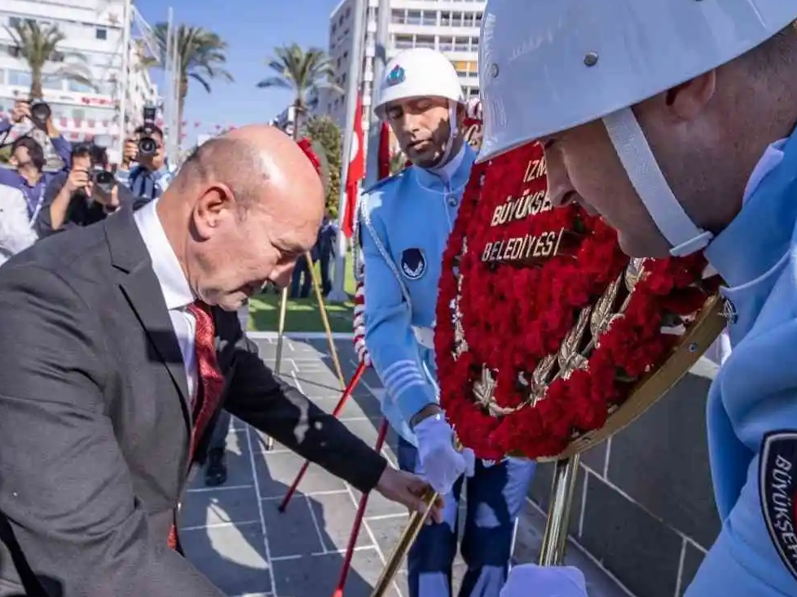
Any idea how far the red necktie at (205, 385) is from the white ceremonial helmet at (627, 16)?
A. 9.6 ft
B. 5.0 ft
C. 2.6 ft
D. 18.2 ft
C
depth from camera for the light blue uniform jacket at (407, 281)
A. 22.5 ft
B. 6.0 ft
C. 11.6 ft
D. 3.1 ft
B
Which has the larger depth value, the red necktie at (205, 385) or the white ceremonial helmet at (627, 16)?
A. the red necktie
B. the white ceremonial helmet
A
